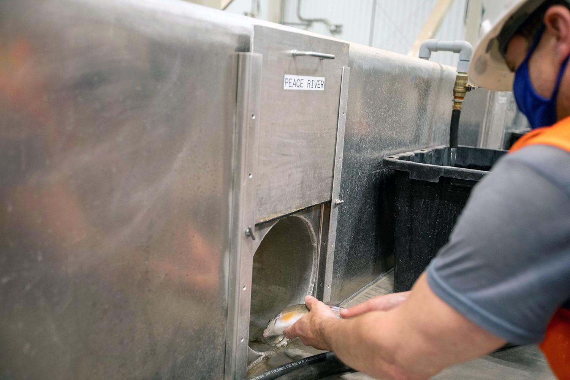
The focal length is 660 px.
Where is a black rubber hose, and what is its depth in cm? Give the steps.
Location: (454, 129)
Opposite edges: (453, 147), (456, 109)
Apparent span = √((456 − 453)² + (147 − 109)²) = 38 px
True span ≈ 13.4 cm
Depth = focal length × true span ÷ apparent span = 660 × 13.4 ÷ 38 = 232.7 cm
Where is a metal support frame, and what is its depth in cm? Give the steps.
Location: (336, 184)
Opposite edges: (326, 301), (345, 67)
Apparent span = √((345 − 326)² + (301 − 67)²) = 235 px
True span ≈ 61.4 cm
Depth = focal length × true span ÷ apparent span = 660 × 61.4 ÷ 235 = 172.4 cm
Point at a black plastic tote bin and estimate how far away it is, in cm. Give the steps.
Location: (430, 202)
Opposite edges: (395, 290), (460, 146)
Apparent span = √((460 − 395)² + (290 − 146)²) = 158 px
True span ≈ 45.6 cm
Depth = focal length × true span ÷ apparent span = 660 × 45.6 ÷ 158 = 190.5 cm
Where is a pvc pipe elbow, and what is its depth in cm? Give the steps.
Location: (448, 47)
Opposite edges: (420, 46), (471, 55)
Apparent span = √((471 − 420)² + (55 − 46)²) = 52 px
True span ≈ 18.4 cm
Depth = focal length × true span ÷ apparent span = 660 × 18.4 ÷ 52 = 233.5 cm
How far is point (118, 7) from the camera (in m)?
1.21
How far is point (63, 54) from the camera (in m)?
1.16
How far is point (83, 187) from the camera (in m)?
1.21
